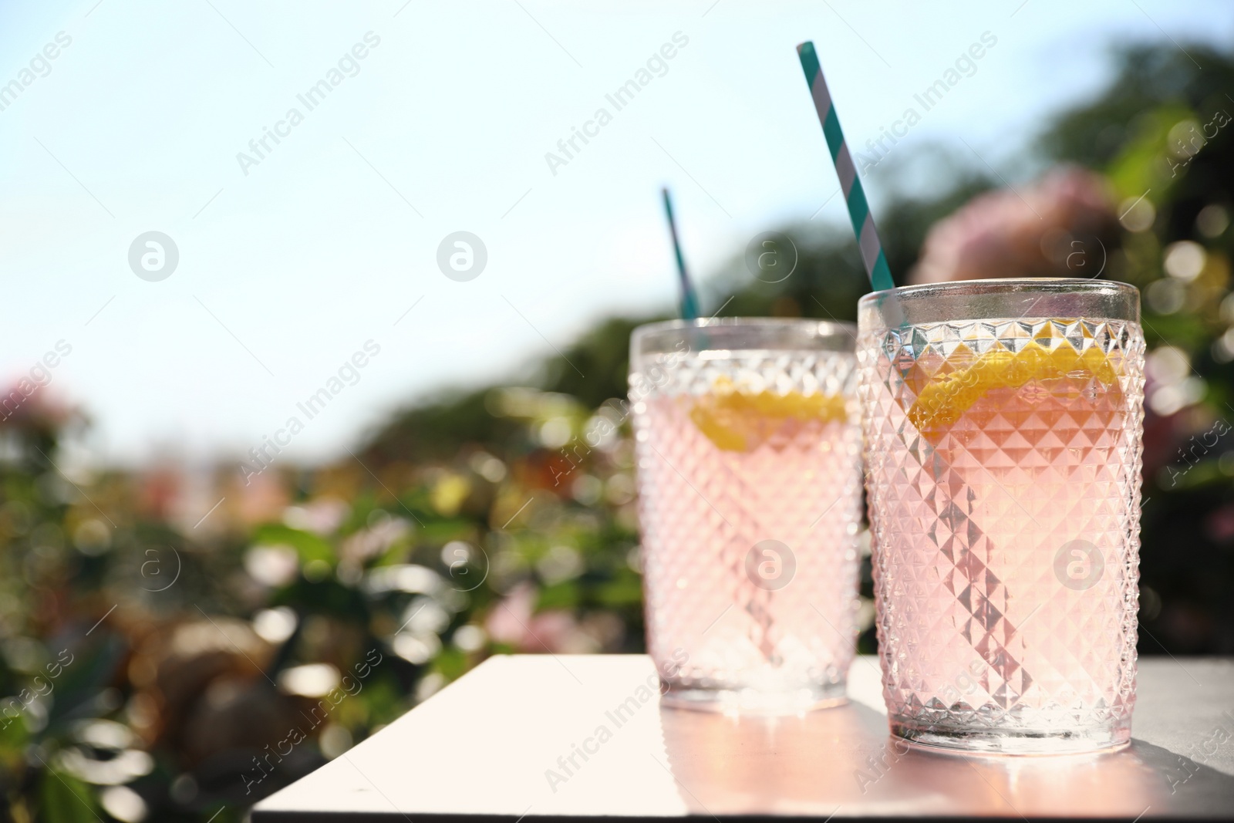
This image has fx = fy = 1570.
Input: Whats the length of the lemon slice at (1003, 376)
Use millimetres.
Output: Approximately 55 millimeters
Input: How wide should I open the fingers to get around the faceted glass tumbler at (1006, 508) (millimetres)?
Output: Approximately 73 millimeters
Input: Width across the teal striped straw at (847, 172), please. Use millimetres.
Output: Approximately 5 millimeters
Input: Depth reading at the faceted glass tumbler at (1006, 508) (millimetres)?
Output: Approximately 423 millimeters
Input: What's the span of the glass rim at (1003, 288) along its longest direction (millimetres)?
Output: Approximately 76 millimeters
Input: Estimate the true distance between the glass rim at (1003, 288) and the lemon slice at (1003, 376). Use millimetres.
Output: Approximately 24 millimeters
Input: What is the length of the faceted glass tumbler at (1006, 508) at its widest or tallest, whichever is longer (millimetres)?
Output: Approximately 128 millimeters
